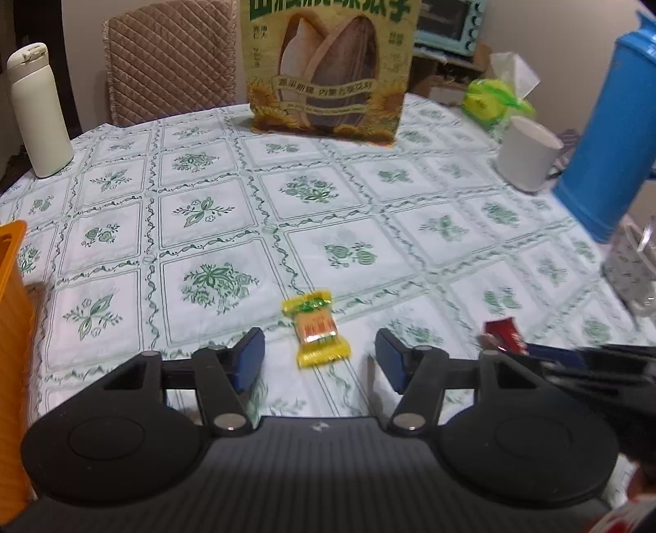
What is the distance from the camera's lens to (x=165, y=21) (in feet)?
2.038

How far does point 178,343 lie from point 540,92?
4.150 feet

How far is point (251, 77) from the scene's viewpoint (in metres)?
0.302

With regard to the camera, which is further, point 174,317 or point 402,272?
point 402,272

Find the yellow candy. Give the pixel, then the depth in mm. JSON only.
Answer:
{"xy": [315, 332], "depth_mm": 176}

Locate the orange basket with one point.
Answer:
(10, 311)

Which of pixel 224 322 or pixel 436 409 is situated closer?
pixel 436 409

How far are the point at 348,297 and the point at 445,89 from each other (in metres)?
1.140

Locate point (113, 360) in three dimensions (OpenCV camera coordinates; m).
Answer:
(-0.130, 0.064, 0.153)

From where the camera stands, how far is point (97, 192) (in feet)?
0.839

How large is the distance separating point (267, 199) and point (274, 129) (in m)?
0.149

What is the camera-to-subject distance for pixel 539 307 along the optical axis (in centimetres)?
21.4

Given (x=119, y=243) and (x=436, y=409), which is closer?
(x=436, y=409)

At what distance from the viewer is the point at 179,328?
0.576ft

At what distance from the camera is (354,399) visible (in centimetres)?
15.9

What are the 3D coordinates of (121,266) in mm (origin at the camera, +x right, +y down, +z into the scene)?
(-153, 6, 201)

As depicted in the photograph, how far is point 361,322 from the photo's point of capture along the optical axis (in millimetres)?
194

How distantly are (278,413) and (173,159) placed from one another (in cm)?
28.8

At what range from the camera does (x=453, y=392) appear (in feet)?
0.533
